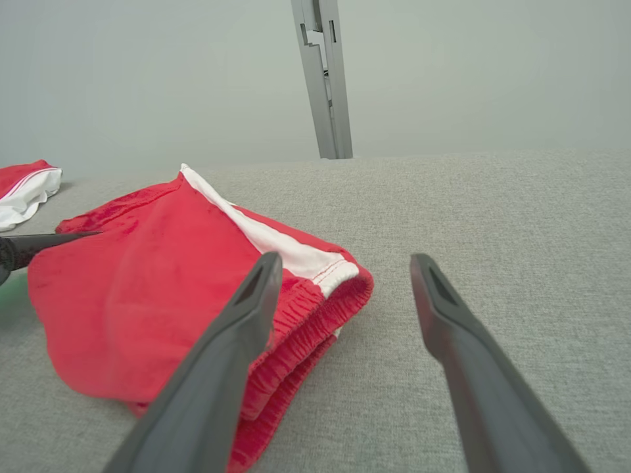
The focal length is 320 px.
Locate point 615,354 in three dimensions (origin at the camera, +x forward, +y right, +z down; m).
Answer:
(0.155, 0.156, 0.062)

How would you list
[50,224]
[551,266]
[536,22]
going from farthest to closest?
1. [536,22]
2. [50,224]
3. [551,266]

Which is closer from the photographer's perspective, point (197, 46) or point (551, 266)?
point (551, 266)

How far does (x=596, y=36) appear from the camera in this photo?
49.1 centimetres

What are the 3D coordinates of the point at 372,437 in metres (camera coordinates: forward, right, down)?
(0.150, 0.027, 0.095)

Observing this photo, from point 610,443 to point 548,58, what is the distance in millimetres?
628

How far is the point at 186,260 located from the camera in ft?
0.797

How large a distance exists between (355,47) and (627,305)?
57.5 centimetres

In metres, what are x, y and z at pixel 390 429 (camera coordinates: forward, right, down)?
(0.151, 0.036, 0.092)

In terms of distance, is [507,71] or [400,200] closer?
[400,200]

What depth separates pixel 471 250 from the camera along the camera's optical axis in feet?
0.755

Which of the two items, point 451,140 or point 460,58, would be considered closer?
point 460,58

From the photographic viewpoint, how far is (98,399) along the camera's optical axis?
0.194 m

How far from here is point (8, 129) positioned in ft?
2.789

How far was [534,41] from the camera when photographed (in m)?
0.516

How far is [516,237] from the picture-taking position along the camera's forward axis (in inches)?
9.19

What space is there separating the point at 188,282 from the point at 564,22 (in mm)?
680

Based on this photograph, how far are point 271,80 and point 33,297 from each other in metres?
0.558

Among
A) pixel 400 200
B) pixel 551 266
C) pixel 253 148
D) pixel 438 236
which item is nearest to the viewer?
pixel 551 266

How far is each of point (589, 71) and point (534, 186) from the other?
0.439 meters

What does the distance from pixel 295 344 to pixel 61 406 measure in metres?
0.156

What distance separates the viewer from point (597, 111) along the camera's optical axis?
1.821ft

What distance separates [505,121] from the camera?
1.976ft
